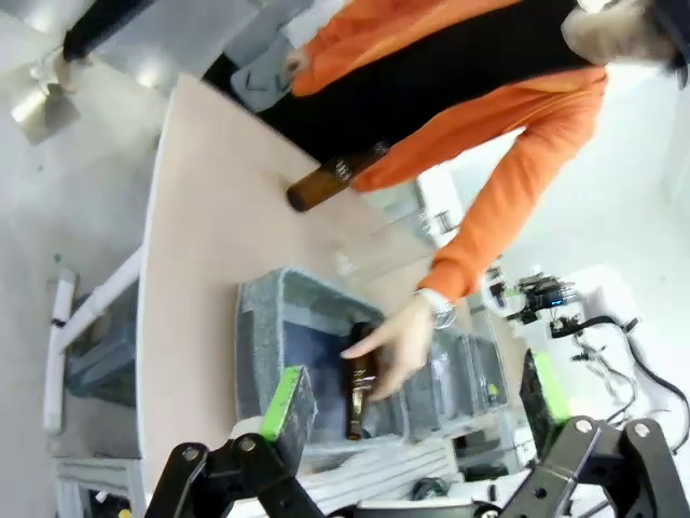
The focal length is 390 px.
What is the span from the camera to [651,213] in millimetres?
2806

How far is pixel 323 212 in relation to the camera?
77.7 cm

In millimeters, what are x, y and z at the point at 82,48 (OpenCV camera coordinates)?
(-1005, -831, 1085)

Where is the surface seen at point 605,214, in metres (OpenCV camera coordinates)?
(2.481, -0.484, 3.129)

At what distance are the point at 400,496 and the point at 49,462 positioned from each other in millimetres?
939

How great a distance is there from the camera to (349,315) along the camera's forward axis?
65.2cm

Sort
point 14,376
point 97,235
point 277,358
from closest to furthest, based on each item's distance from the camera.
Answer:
1. point 277,358
2. point 14,376
3. point 97,235

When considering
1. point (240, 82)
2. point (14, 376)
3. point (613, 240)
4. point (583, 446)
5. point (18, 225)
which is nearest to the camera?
point (583, 446)

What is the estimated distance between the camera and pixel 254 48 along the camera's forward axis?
4.288 feet

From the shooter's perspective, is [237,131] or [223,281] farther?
[237,131]

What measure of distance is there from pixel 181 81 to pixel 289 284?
377 mm

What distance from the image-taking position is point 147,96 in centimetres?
154.3

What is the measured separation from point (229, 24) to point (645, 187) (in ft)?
11.38

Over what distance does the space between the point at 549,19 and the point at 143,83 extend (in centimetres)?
172.6

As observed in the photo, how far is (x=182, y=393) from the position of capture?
15.01 inches

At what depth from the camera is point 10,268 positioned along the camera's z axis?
83.9cm

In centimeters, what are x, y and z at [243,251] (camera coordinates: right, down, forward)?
(-14.5, -1.9, 54.3)

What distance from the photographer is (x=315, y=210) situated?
75.0 cm

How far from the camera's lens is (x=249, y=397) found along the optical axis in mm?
420

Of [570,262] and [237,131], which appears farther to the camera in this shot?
[570,262]

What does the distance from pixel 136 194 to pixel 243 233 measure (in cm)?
104.9

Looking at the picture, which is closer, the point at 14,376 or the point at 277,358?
the point at 277,358

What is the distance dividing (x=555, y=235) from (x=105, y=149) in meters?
3.70
